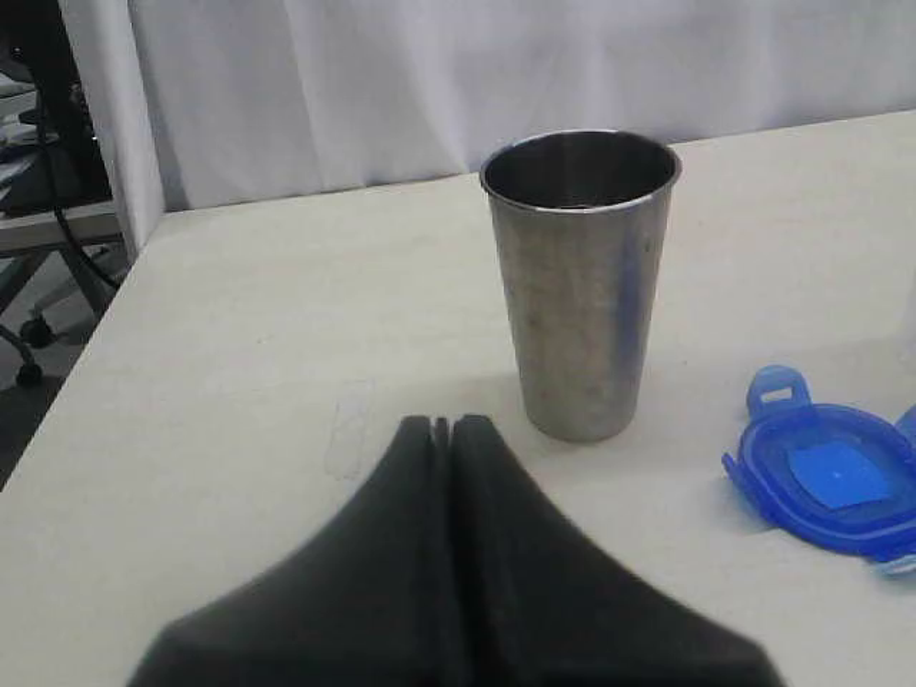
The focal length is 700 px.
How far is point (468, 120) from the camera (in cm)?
67.2
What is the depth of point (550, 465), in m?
0.365
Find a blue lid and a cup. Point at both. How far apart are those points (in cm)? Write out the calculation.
Blue lid: at (830, 477), depth ≈ 33.3 cm
Cup: at (580, 279), depth ≈ 30.4 cm
Difference across the image ≈ 15.2 cm
Depth difference = 33.3 - 30.4 = 2.9 cm
Total distance = √(difference across the image² + depth difference²) = √(15.2² + 2.9²) = 15.5 cm
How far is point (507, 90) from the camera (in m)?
0.660
